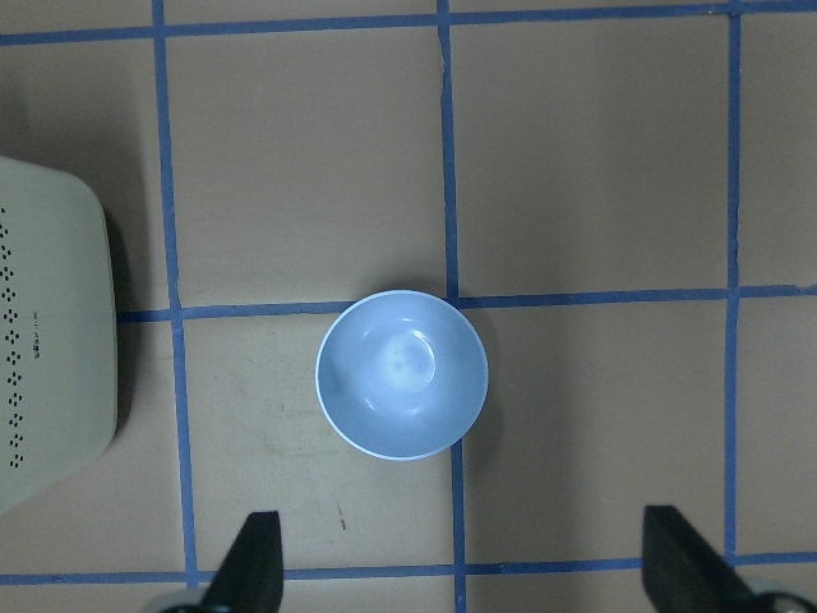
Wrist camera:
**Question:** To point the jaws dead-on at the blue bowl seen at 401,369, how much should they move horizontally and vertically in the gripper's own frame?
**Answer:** It's 2.4 centimeters to the left and 3.6 centimeters down.

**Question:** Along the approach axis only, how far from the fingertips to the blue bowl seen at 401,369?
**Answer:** Approximately 35.6 centimeters.

